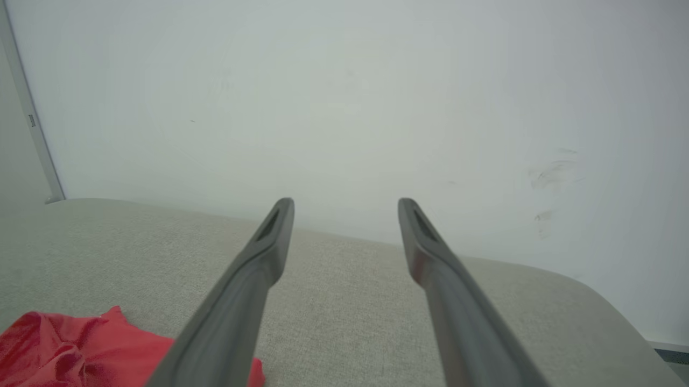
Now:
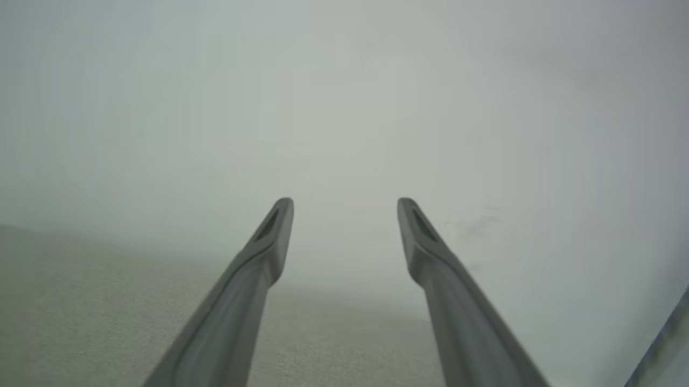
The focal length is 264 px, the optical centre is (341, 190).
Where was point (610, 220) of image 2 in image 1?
out of view
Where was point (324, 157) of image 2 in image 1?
[386, 115]
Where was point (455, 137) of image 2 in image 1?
[521, 79]
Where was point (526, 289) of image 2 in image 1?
[603, 233]
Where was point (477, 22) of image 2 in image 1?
out of view
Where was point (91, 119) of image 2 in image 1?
[175, 105]
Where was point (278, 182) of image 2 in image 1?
[343, 144]
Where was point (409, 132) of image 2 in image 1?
[471, 79]
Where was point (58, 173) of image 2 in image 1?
[153, 156]
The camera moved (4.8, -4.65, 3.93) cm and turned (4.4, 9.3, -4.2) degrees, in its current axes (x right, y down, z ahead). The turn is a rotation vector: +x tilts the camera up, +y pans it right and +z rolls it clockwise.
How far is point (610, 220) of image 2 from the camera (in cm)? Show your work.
Same point in image 1: out of view, so can't triangulate
Estimated depth ~ 53.1 cm
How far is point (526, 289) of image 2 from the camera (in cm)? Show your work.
Same point in image 1: (603, 233)
Lens distortion: too large to triangulate
Estimated depth ~ 58.4 cm
